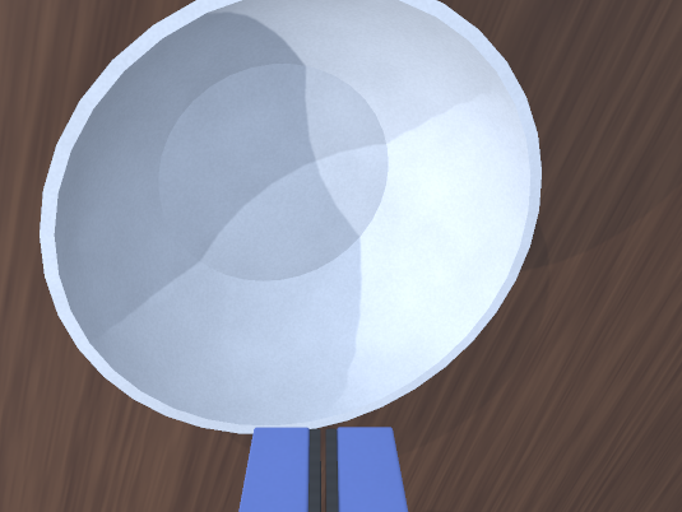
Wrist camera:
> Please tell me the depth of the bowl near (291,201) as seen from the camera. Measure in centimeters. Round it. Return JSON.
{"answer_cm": 22}
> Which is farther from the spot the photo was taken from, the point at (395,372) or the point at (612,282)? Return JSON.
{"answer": "point at (612,282)"}
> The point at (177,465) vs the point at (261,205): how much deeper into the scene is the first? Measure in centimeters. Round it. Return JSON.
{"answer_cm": 4}
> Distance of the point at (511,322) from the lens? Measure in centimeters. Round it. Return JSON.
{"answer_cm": 27}
